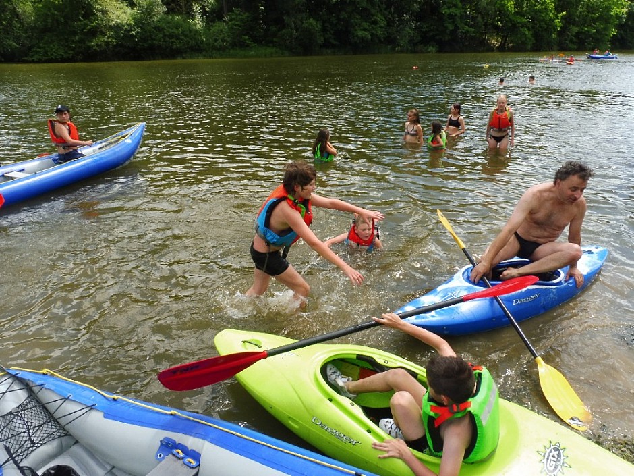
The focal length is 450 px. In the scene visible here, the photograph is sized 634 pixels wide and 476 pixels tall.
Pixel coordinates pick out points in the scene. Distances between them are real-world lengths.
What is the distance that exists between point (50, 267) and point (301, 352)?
3.52 metres

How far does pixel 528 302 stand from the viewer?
14.4ft

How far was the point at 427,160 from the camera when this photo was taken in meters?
9.18

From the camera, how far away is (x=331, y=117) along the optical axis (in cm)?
1309

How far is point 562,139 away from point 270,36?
31909 millimetres

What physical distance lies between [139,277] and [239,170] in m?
3.99

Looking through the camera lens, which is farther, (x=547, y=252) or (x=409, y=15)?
(x=409, y=15)

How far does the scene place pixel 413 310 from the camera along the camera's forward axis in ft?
12.2

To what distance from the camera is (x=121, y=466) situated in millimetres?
2705

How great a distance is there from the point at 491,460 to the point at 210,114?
12.8m

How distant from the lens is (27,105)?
14859mm

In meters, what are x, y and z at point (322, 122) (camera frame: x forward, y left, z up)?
(12.50, -0.14, 3.21)

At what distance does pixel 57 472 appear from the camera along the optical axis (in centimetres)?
256

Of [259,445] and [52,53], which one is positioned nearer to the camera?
[259,445]

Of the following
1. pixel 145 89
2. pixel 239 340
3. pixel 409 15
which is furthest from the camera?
pixel 409 15

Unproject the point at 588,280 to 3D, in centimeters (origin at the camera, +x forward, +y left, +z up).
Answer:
(489, -295, -46)

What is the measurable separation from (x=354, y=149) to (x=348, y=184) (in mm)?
2248

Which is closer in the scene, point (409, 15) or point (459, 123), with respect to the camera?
point (459, 123)

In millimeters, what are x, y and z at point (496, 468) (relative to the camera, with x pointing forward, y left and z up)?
(2564, -1022, -1313)

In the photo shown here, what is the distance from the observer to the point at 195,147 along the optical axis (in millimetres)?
10117

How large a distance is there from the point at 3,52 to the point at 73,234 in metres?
34.0

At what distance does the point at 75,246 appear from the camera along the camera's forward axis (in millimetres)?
5734

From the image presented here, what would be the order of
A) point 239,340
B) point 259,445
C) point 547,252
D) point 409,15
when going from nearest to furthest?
point 259,445
point 239,340
point 547,252
point 409,15
